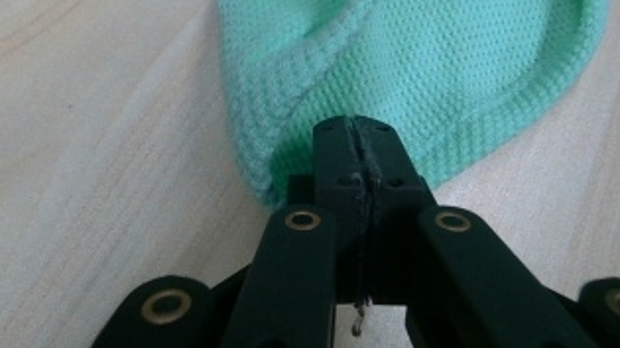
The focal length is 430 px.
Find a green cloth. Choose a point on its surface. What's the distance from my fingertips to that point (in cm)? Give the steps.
Where the fingertips would meet: at (351, 150), depth ≈ 11.2 cm
Green cloth: at (416, 0), depth ≈ 11.4 cm
Forward = object depth - fingertip depth = 11.4 - 11.2 = 0.2 cm
Right of the fingertips ≈ 1.8 cm
Down from the fingertips ≈ -4.0 cm
Straight-line distance = √(forward² + right² + down²) = √(0.2² + 1.8² + (-4.0)²) = 4.4 cm
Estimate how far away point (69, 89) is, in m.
0.111
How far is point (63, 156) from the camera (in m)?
0.106
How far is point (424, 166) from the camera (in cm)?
9.9
